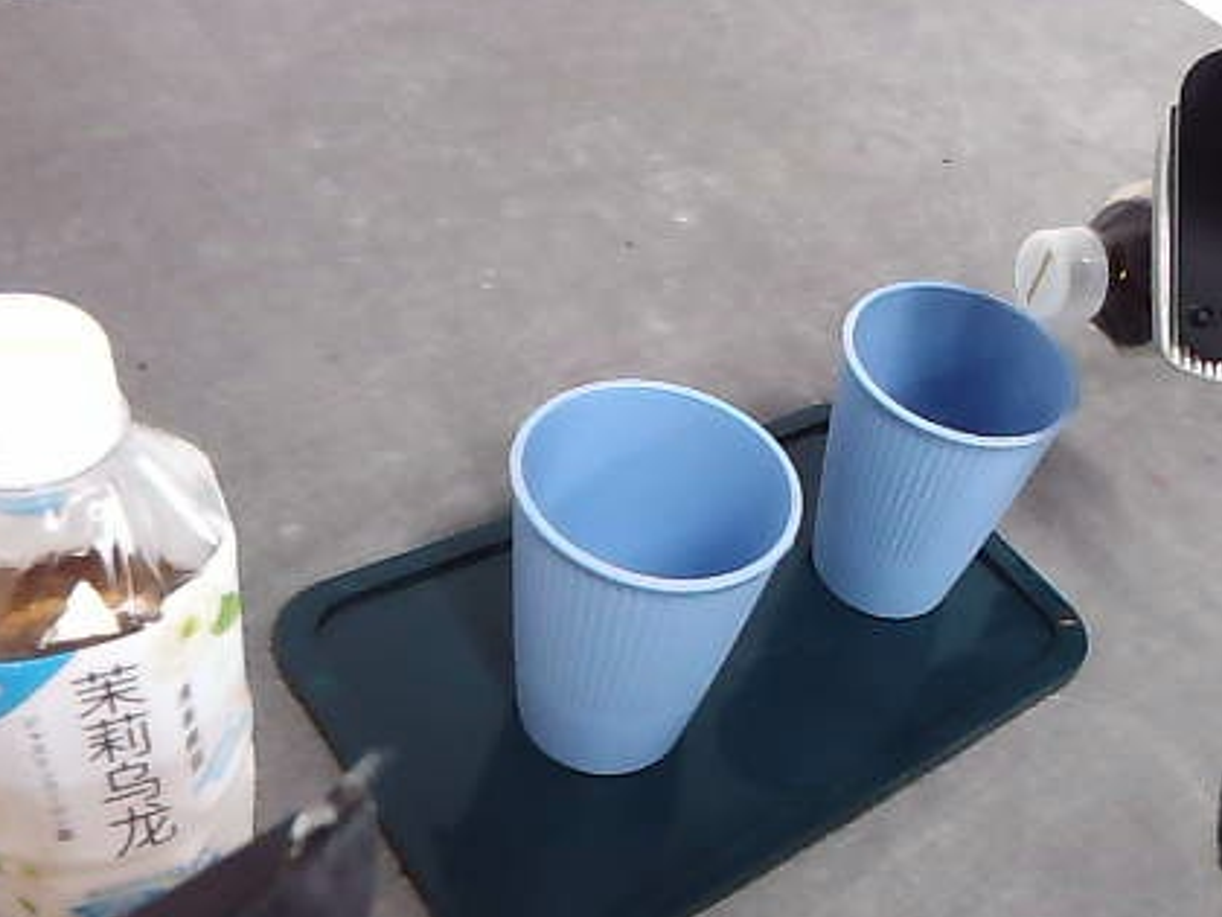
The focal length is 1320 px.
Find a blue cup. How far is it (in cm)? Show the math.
Pixel: (659, 505)
Endpoints: (653, 381), (661, 754)
Apparent span = √((661 − 653)² + (754 − 381)²) = 373 px
Actual span ≈ 11.9 cm
Distance from the camera = focal length × actual span / apparent span = 1320 × 11.9 / 373 = 42.1 cm
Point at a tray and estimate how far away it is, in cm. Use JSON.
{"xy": [551, 868], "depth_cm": 40.1}
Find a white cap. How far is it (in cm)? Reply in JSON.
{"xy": [7, 374], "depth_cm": 21.2}
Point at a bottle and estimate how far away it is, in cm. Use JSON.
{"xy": [45, 563], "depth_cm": 22.8}
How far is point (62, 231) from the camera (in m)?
0.547
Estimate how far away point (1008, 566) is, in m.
0.537
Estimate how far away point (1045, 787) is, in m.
0.474
